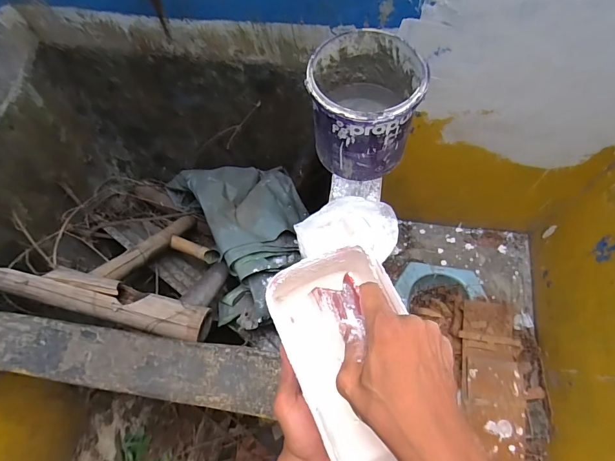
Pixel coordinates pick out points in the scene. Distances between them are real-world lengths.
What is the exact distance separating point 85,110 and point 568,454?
1.710 m

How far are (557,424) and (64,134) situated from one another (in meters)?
1.653

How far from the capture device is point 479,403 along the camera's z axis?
3.782ft

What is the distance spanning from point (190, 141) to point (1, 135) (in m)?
0.507

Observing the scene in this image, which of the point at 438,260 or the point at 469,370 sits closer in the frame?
the point at 469,370

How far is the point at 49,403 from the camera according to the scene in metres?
1.084

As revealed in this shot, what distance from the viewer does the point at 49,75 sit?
104.9 centimetres

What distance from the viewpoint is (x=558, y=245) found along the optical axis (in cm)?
123.9

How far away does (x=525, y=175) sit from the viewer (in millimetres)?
1313

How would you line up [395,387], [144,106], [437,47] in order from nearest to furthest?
[395,387]
[437,47]
[144,106]

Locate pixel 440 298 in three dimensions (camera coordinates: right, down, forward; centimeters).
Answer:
(49.8, 25.3, 137.4)

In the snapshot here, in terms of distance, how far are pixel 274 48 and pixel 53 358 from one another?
0.759 metres

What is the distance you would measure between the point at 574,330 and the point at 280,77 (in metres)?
1.095

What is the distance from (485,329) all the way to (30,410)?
4.465 ft

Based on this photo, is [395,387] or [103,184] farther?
[103,184]

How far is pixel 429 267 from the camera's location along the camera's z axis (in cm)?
139.9

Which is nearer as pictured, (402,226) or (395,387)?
(395,387)

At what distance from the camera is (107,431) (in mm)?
1273

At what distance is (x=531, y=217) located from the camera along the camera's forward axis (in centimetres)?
136.9

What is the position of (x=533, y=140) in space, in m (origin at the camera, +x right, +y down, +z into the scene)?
(0.603, -0.239, 0.971)

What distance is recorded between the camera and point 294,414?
35.4 centimetres

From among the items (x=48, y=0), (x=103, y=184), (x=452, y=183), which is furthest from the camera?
(x=452, y=183)

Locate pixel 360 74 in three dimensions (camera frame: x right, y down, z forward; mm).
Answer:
(104, -300, 719)
